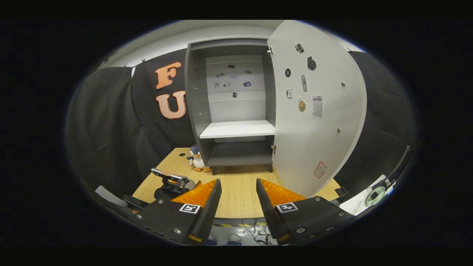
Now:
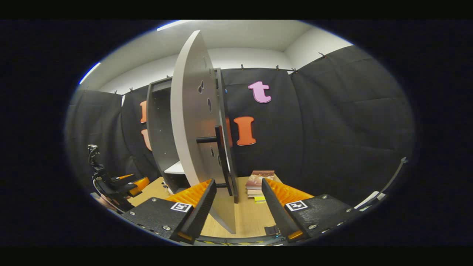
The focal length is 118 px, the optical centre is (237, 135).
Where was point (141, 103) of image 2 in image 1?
[157, 70]
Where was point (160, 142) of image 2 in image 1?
[196, 100]
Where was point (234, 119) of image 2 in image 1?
hidden
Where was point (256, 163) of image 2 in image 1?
hidden
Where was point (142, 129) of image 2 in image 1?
[157, 96]
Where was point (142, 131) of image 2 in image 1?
[158, 98]
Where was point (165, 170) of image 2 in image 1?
[200, 135]
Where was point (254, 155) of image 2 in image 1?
hidden
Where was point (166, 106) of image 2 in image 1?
[200, 64]
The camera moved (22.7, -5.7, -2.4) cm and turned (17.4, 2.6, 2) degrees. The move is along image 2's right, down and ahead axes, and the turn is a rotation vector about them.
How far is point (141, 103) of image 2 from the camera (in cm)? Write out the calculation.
Match in image 1: (157, 70)
Lens distortion: too large to triangulate
Depth: about 94.1 cm
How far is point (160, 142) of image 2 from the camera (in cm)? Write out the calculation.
Match in image 1: (196, 100)
Lens distortion: too large to triangulate
Depth: about 61.1 cm
